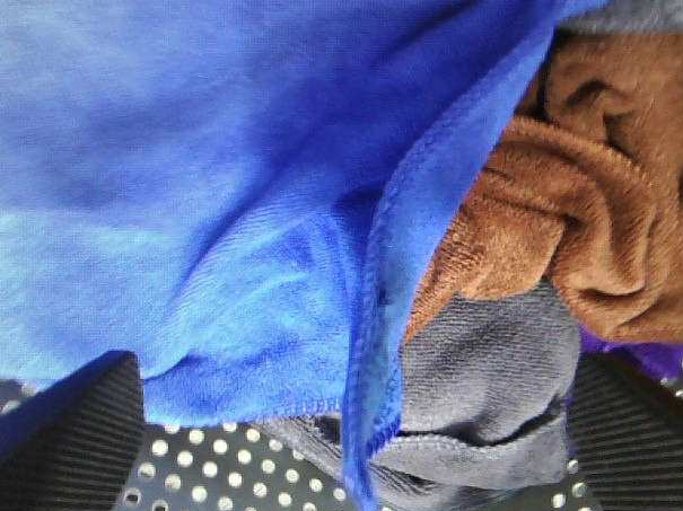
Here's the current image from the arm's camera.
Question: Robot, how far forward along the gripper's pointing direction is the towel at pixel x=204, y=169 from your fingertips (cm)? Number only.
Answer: 5

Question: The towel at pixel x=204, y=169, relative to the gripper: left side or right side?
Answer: left

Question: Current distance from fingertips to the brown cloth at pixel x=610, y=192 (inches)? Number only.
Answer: 4

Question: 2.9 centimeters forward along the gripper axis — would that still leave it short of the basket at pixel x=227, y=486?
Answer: yes

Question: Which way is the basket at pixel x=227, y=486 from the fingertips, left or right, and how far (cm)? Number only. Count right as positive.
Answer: -5

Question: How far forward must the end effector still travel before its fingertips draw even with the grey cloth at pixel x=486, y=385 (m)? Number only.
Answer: 0.06

